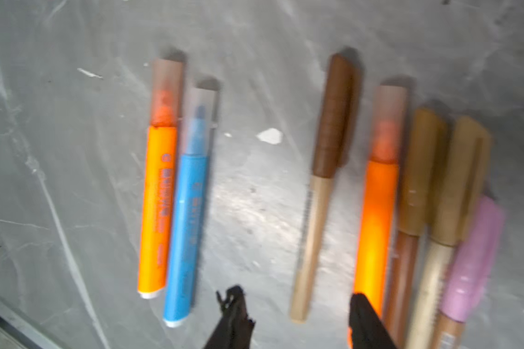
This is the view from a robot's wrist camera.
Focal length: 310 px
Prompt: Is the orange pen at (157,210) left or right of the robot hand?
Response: left

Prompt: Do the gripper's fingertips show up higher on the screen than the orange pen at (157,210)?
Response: no

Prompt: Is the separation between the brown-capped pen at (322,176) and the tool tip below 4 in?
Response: yes

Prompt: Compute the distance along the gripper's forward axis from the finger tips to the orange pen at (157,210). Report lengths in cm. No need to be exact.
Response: 8 cm

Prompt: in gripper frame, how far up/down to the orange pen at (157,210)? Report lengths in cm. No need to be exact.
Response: 3 cm down

